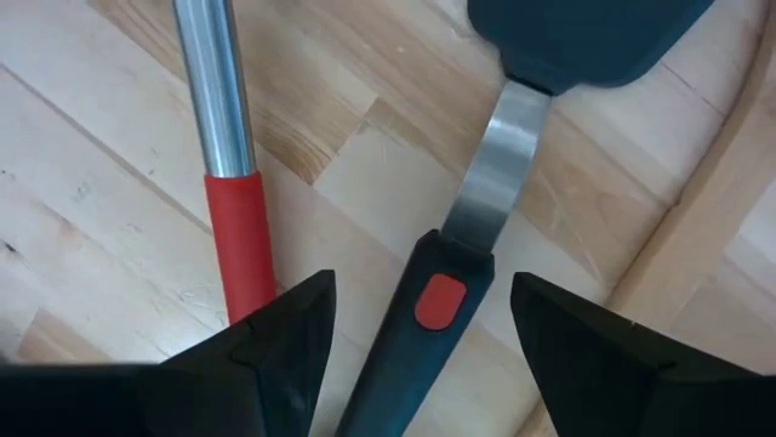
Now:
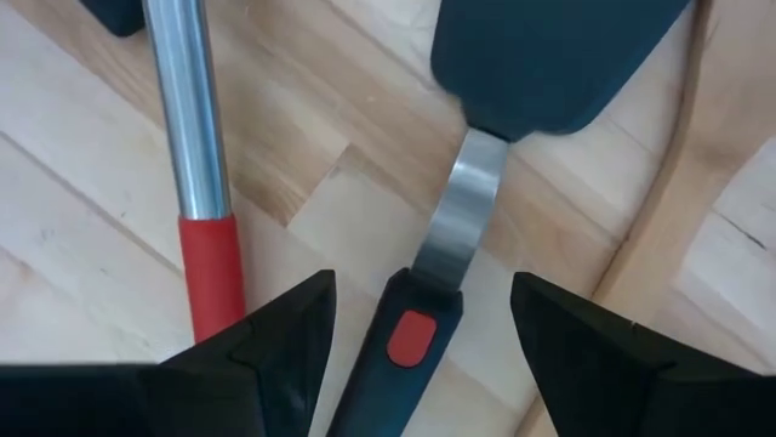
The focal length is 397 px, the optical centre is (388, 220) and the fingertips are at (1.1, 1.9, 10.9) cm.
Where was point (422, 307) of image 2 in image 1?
[451, 270]
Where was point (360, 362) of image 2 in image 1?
[386, 326]
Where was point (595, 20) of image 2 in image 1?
out of view
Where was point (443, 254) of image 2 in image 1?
[474, 218]
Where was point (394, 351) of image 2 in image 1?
[422, 314]
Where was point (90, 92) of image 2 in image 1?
[112, 46]
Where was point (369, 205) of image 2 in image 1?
[398, 164]
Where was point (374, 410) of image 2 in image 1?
[399, 372]
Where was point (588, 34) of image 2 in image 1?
out of view
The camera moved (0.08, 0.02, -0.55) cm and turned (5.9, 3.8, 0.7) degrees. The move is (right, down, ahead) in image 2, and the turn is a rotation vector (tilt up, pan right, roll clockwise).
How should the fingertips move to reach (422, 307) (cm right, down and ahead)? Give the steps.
In image 1: (451, 270)
Lens distortion: small
With the camera's turn undone = (451, 270) rotated by (-5.9, -3.8, -0.7) degrees = (426, 311)
Disparity in x = 426 - 422 = 4 px, too small to triangulate
Estimated depth ≈ 12.8 cm
Right of the camera = (x - centre x) · depth / focal length = (422 - 388) · 12.8 / 397 = 1.1 cm
Down from the camera = (y - centre y) · depth / focal length = (307 - 220) · 12.8 / 397 = 2.8 cm
Offset = (right, down, depth) - fingertips = (1.1, 2.8, 12.8) - (1.1, 1.9, 10.9) = (0.0, 0.9, 1.9) cm
Between the fingers? maybe
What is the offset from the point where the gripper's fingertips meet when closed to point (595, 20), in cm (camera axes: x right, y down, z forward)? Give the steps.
In image 1: out of view, so can't triangulate
Estimated depth ≈ 12.4 cm
Right of the camera = (x - centre x) · depth / focal length = (595 - 388) · 12.4 / 397 = 6.5 cm
Down from the camera = (y - centre y) · depth / focal length = (20 - 220) · 12.4 / 397 = -6.2 cm
Offset = (right, down, depth) - fingertips = (6.5, -6.2, 12.4) - (1.1, 1.9, 10.9) = (5.4, -8.1, 1.5) cm
Between the fingers? no
